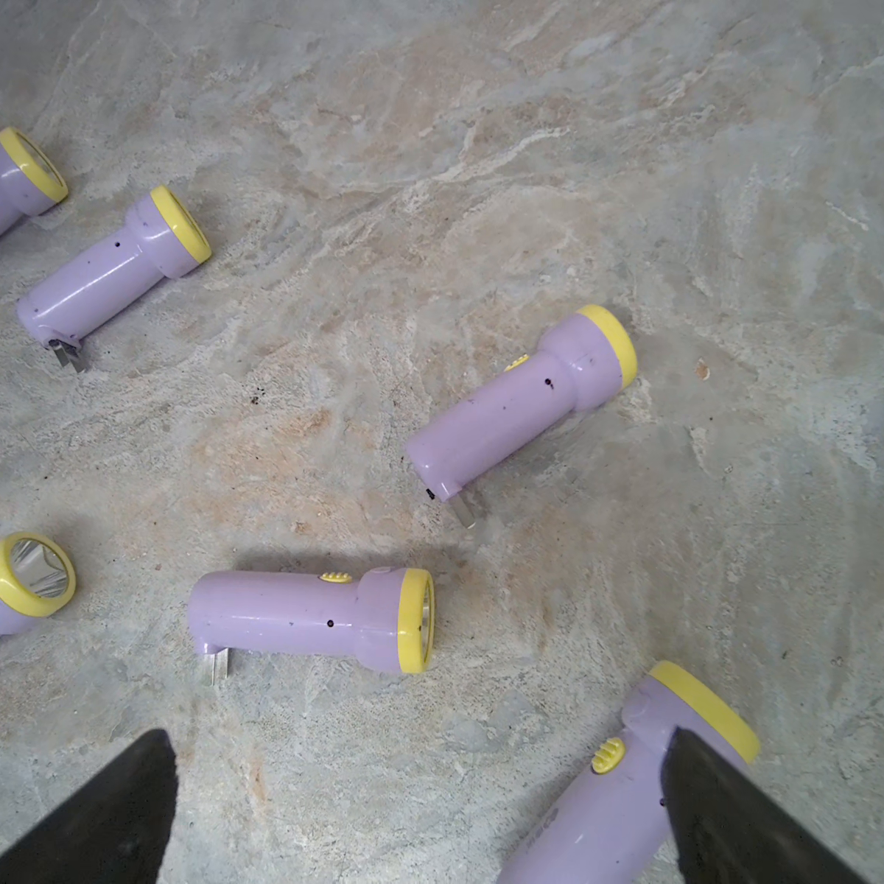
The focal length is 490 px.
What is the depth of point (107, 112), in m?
0.406
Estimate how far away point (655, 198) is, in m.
0.316
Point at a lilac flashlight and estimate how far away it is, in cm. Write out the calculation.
Pixel: (160, 247)
Edge pixels: (42, 342), (188, 213)
Size in pixels = √((188 - 42)² + (342 - 213)²) = 195 px
True size ≈ 12.3 cm
Distance = focal length × true size / size in pixels = 490 × 12.3 / 195 = 30.9 cm
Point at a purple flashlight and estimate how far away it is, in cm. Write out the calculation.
Pixel: (583, 363)
Edge pixels: (428, 493), (619, 321)
Size in pixels = √((619 - 428)² + (493 - 321)²) = 257 px
True size ≈ 12.4 cm
Distance = focal length × true size / size in pixels = 490 × 12.4 / 257 = 23.6 cm
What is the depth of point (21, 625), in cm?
26.8
